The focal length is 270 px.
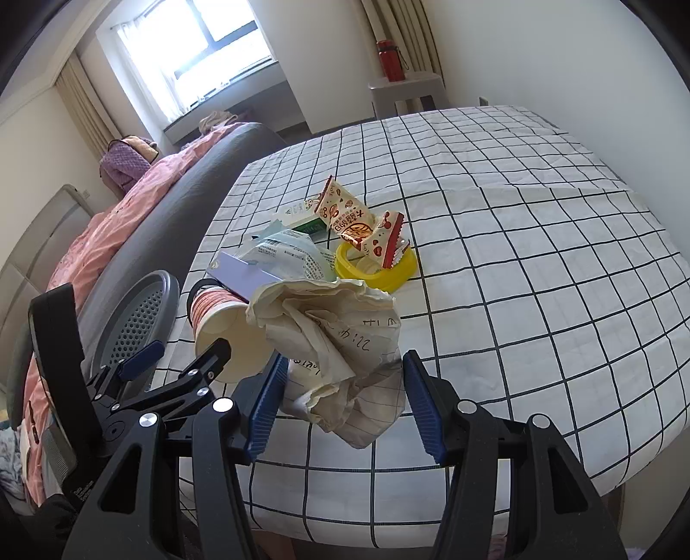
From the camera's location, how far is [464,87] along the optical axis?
992 millimetres

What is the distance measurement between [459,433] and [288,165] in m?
0.56

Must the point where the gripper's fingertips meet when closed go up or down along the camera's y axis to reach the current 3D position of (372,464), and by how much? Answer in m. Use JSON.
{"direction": "down", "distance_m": 0.078}

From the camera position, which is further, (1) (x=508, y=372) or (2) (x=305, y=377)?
(1) (x=508, y=372)

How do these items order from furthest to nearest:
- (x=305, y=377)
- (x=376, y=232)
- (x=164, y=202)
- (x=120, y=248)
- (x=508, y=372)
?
(x=164, y=202) → (x=120, y=248) → (x=376, y=232) → (x=508, y=372) → (x=305, y=377)

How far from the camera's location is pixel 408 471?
13.4cm

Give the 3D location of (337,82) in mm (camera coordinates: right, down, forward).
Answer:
(-59, -1485, 1485)

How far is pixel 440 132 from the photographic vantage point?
40.5 cm

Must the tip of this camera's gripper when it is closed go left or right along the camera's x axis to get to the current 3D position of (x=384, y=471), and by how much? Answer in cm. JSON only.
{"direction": "right", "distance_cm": 2.4}

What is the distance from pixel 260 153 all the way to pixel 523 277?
1.11 m

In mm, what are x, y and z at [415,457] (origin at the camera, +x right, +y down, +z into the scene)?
(44, 107, 139)

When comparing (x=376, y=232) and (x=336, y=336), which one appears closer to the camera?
(x=336, y=336)

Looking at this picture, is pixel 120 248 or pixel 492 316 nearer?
pixel 492 316

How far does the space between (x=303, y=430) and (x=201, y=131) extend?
8.368 ft

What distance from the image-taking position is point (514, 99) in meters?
0.59

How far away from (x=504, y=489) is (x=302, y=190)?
17.42 inches

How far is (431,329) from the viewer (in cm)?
19.4

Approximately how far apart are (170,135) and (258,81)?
1127 millimetres

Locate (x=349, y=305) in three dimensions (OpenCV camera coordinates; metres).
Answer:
(0.002, 0.007, 0.107)

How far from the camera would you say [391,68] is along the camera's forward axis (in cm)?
74.0

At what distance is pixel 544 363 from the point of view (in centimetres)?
14.4

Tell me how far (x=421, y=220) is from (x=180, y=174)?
2.832 ft

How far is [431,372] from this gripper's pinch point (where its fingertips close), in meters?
0.08

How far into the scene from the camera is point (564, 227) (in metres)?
0.20

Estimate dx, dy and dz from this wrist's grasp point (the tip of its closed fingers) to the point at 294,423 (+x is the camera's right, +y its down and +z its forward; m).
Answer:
(-0.040, 0.066, 0.050)

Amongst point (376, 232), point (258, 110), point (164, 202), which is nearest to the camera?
point (376, 232)

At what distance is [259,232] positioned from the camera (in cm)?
36.0
